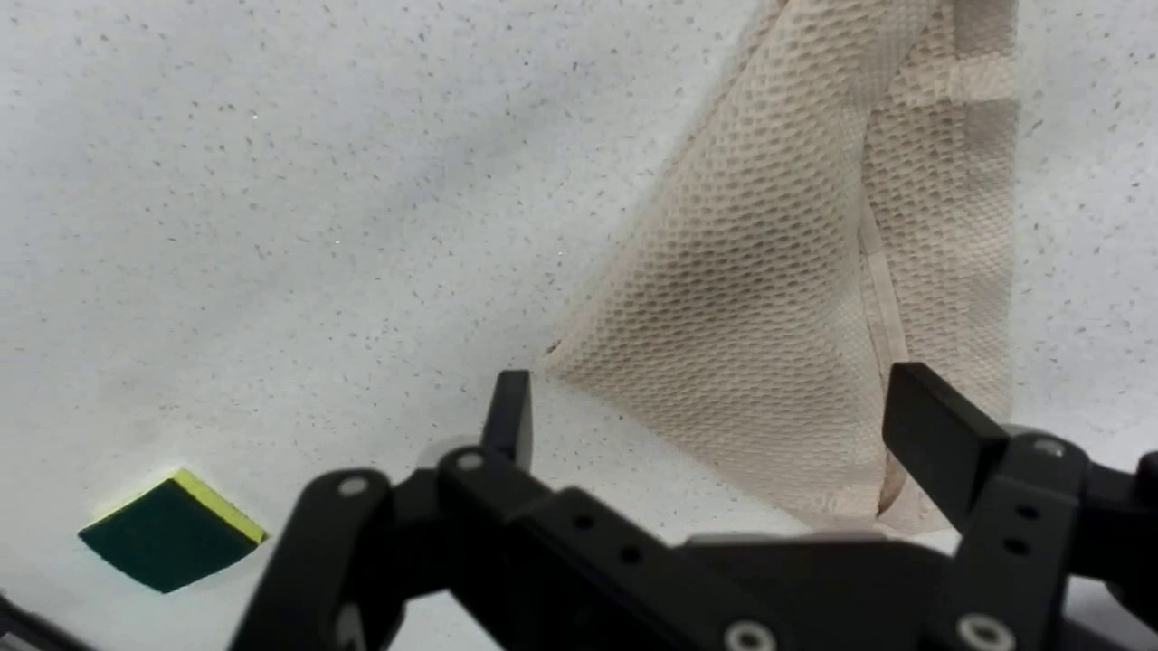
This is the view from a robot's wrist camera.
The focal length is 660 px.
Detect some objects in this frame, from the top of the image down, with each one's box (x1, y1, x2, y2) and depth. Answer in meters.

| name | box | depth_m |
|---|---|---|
| beige mesh cloth | [544, 0, 1017, 533] | 0.234 |
| green yellow sponge | [79, 469, 266, 593] | 0.417 |

